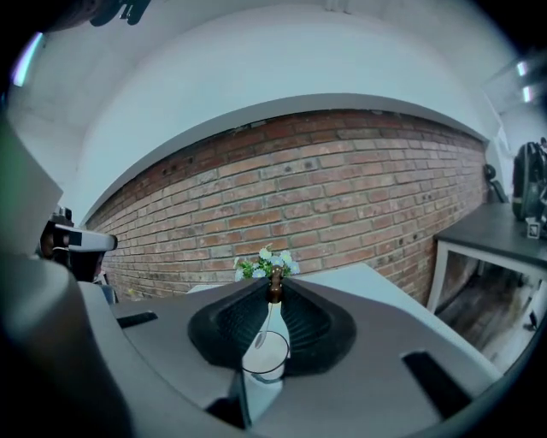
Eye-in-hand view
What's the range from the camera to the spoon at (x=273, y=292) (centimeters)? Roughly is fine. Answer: 10 centimeters
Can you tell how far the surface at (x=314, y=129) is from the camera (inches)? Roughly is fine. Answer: 19 inches
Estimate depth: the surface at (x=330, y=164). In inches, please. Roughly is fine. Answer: 19 inches
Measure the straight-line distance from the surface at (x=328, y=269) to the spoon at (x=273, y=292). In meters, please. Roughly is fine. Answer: 0.48 meters
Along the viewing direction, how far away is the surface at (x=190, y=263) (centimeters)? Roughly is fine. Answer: 56 centimeters
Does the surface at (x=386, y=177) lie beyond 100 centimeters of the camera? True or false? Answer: False
